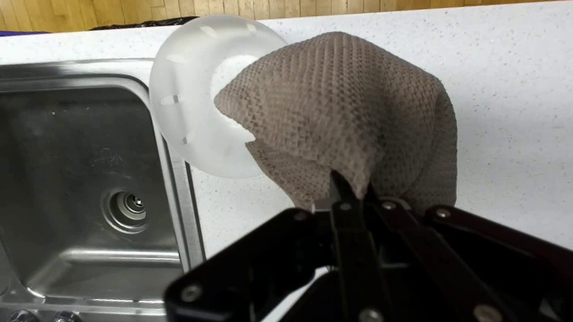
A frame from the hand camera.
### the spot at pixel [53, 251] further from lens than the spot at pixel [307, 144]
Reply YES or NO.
YES

